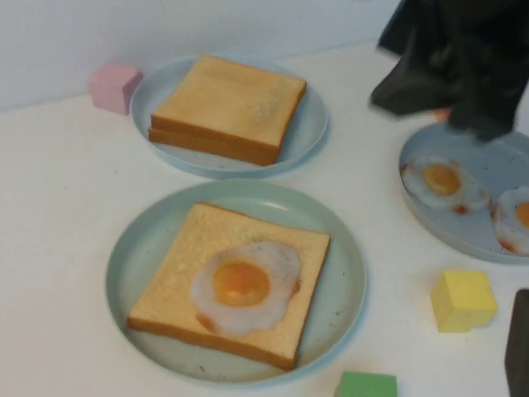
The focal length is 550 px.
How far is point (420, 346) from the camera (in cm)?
40.1
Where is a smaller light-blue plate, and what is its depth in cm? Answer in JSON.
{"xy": [310, 111], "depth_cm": 58.4}
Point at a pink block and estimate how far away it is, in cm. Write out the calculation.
Position in the image: (114, 87)
Opposite edges: (104, 109), (121, 65)
Size in the image = sqrt((121 - 104)**2 + (109 - 65)**2) = 47 px
Real size ~ 4.6 cm
Distance from the camera = focal length * real size / size in the image = 550 * 4.6 / 47 = 53.8 cm
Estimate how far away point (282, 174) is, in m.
0.51
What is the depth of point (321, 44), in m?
0.67
